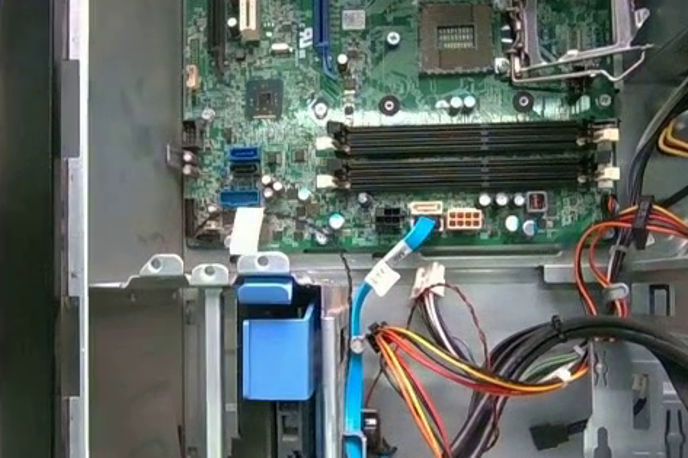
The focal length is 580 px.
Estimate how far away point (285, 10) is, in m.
0.332
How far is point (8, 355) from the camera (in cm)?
17.7
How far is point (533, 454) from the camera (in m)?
0.330
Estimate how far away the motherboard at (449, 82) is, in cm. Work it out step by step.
Real size ~ 24.1 cm
Edges: (185, 82), (614, 82)
Apparent size = 614 - 185 = 429 px
Distance = focal length * real size / apparent size = 580 * 24.1 / 429 = 32.6 cm
